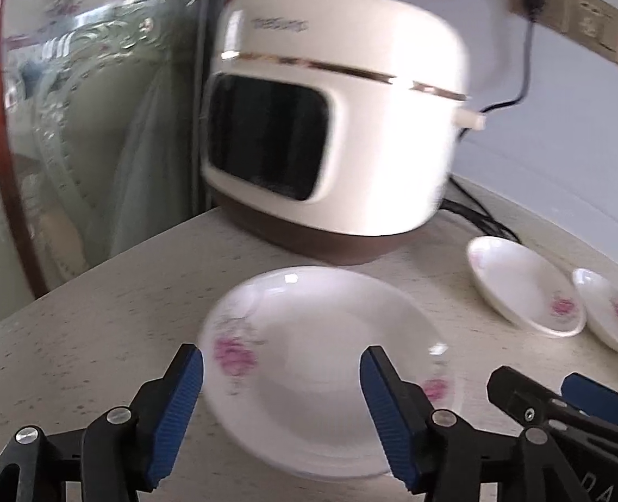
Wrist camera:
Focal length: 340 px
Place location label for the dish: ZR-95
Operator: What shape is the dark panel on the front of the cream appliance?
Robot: Rectangle with rounded corners
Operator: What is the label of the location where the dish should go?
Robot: ZR-95
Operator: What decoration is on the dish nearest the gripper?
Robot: It has pink flowers printed near its rim.
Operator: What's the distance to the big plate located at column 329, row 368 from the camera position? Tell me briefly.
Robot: I'd say 7.8 in.
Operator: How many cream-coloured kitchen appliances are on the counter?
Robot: There is one cream-coloured appliance on the counter.
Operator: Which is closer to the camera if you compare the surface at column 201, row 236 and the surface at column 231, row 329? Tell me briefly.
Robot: The surface at column 231, row 329 is closer.
